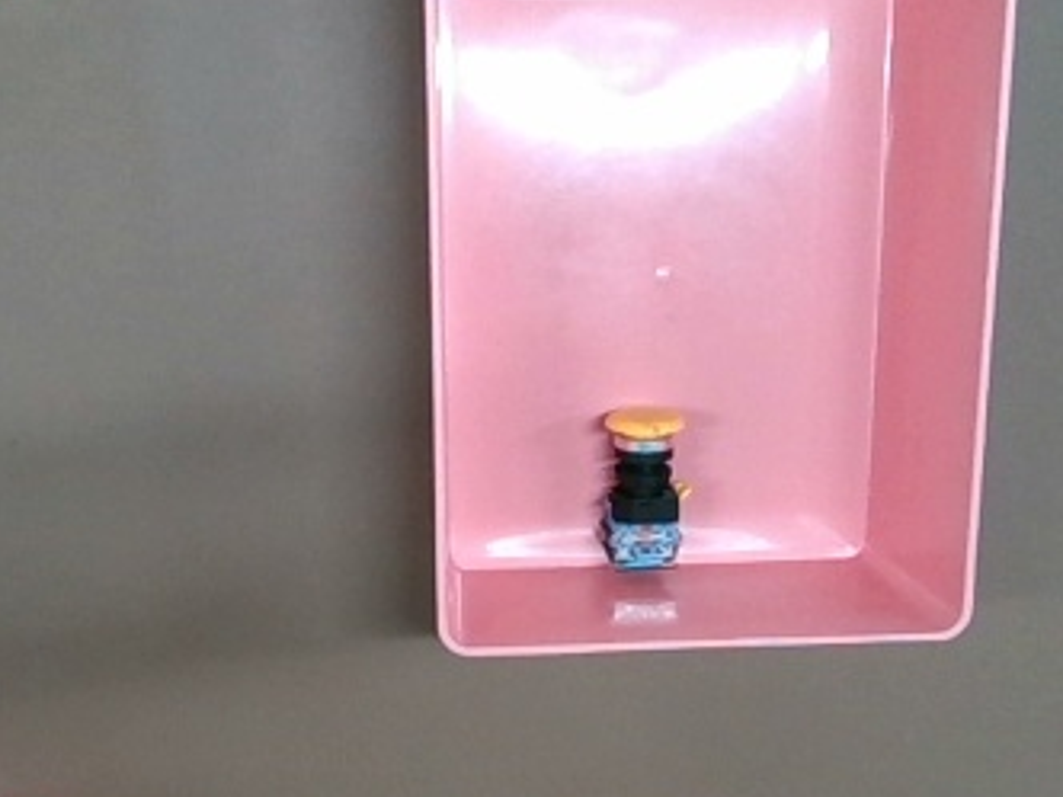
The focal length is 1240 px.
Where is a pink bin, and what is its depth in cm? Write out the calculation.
Pixel: (715, 107)
Edges: (432, 273), (992, 262)
Span in the image = √((992 − 432)² + (273 − 262)²) = 560 px
Actual span ≈ 25.6 cm
Distance from the camera = focal length × actual span ÷ span in the image = 1240 × 25.6 ÷ 560 = 56.7 cm
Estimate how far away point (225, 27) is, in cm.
60.0
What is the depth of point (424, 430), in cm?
64.6
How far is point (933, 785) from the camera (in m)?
0.692
